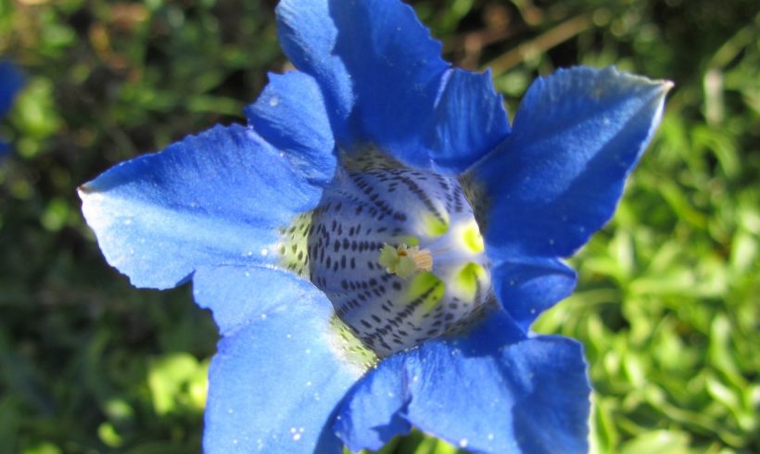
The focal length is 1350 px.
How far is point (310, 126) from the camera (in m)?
0.114
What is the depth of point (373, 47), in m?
0.111
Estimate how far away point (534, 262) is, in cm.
10.5
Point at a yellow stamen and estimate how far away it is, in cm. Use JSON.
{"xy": [405, 259], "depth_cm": 12.9}
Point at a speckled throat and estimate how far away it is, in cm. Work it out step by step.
Pixel: (392, 252)
Edge pixels: (323, 196), (472, 317)
Apparent size = √((472 − 323)² + (317 − 196)²) = 192 px
Real size ≈ 1.8 cm
Distance from the camera = focal length × real size ÷ apparent size = 1350 × 1.8 ÷ 192 = 12.7 cm
